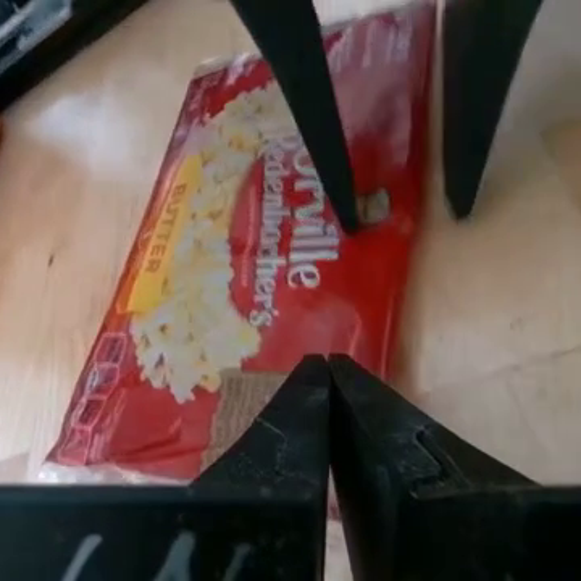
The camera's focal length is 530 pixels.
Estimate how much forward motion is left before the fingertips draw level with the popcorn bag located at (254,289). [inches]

1.4 inches.

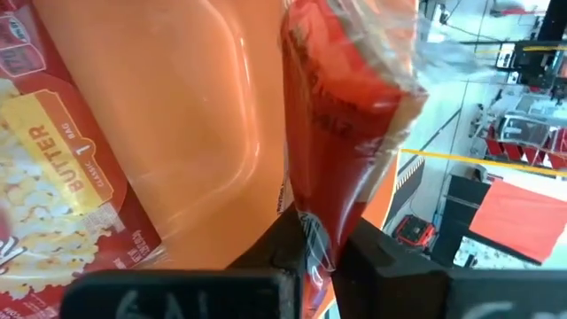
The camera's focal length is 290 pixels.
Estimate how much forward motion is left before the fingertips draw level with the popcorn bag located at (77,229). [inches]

1.1 inches.

